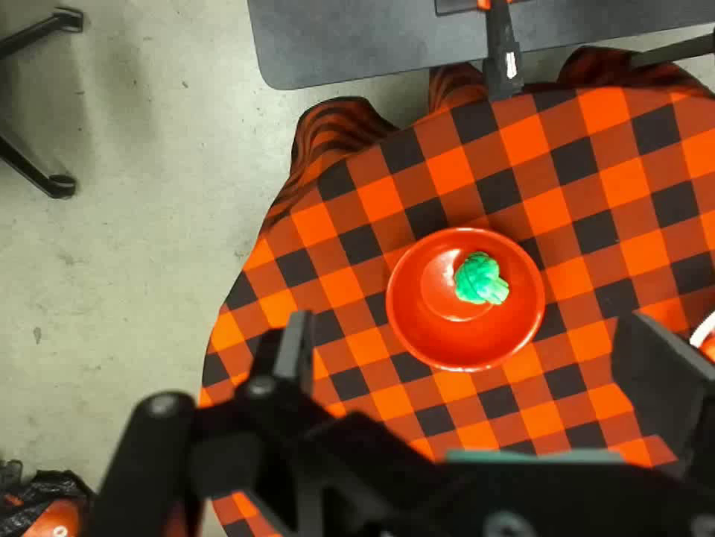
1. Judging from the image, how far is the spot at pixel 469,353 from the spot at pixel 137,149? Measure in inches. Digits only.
50
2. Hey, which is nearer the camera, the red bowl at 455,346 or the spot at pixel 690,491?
spot at pixel 690,491
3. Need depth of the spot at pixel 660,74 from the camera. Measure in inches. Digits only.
26
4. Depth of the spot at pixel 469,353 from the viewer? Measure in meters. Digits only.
0.63
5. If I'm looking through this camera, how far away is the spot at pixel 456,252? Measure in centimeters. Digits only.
63
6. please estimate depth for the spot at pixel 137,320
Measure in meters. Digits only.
1.72
